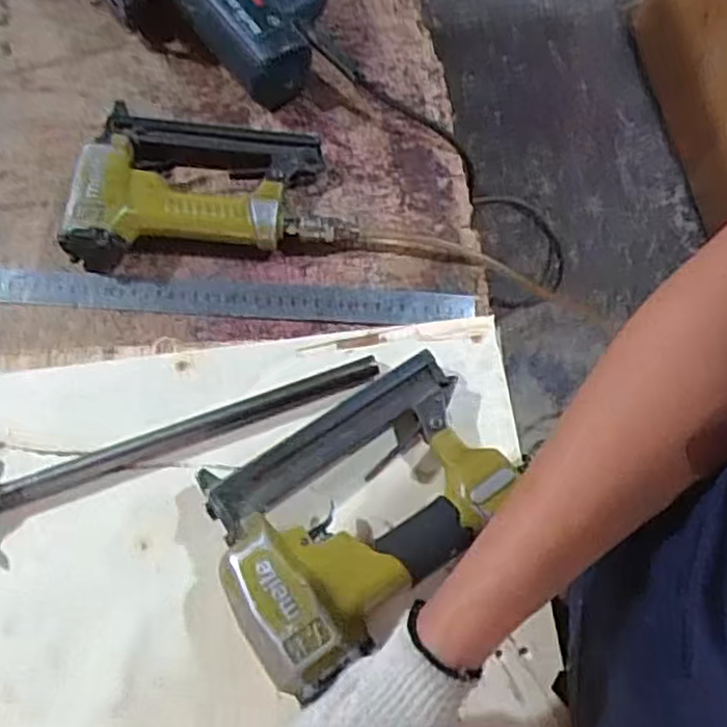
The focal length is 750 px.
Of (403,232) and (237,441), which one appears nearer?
(237,441)

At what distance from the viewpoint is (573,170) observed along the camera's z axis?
1.471 metres

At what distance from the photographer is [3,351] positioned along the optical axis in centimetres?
56.8

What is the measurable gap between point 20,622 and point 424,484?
0.284m

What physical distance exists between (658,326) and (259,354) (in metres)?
0.301

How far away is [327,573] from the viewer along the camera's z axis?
469mm

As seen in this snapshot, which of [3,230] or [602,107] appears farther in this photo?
[602,107]

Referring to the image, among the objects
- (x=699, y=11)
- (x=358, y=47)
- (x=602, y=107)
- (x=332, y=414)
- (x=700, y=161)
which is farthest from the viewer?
(x=602, y=107)

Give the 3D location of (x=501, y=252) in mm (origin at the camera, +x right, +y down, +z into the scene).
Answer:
(265, -213, 1435)

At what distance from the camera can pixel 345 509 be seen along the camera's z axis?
1.706ft

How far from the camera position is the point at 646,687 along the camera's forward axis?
1.190 ft

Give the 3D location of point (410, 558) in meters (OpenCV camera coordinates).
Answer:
(0.031, 0.126, 0.484)

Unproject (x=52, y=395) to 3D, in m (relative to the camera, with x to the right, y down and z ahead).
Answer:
(-0.226, 0.023, 0.541)

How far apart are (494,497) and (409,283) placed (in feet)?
0.669

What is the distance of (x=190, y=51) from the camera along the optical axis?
66.5 cm

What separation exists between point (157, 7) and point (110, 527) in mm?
441

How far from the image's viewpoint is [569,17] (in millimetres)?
1569

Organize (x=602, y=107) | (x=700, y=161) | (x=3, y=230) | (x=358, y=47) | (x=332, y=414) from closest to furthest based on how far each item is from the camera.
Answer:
(x=332, y=414), (x=3, y=230), (x=358, y=47), (x=700, y=161), (x=602, y=107)

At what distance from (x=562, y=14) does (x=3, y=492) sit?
1.512 metres

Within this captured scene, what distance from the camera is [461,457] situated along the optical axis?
50.0 centimetres

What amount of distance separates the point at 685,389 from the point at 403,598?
22.6 cm

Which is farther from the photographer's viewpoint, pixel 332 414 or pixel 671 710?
pixel 332 414

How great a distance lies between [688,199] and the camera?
1434mm
